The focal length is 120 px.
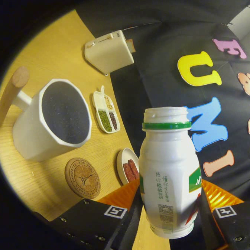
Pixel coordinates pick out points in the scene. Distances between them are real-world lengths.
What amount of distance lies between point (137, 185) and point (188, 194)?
61 mm

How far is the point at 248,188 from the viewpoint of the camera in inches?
15.81

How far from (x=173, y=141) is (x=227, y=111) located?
844 millimetres

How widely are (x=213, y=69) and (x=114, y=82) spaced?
72.7cm

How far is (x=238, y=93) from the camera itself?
583 millimetres

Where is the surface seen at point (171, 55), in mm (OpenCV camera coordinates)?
(278, -592, 712)

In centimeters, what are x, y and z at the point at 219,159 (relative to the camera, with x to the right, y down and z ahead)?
(64.3, 28.4, 63.6)

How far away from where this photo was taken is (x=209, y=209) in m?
0.053

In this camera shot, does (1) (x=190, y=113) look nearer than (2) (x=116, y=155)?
No

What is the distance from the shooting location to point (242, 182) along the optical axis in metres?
0.511

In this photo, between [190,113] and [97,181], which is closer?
[97,181]

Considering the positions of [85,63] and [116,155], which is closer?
[116,155]

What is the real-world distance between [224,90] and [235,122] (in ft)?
0.946

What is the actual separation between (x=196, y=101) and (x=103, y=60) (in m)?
0.617

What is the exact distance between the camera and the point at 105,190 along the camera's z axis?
0.800 feet

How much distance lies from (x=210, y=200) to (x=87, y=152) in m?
0.273

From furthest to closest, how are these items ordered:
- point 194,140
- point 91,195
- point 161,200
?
point 194,140 → point 91,195 → point 161,200

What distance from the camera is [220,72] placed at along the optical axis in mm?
620

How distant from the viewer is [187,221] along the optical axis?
0.076 metres

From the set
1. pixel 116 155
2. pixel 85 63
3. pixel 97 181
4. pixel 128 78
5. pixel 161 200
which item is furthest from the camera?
pixel 128 78

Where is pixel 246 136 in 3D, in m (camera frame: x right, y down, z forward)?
(0.892, 0.092, 0.569)

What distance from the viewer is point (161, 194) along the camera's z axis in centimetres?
8.3

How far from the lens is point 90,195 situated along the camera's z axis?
191 mm
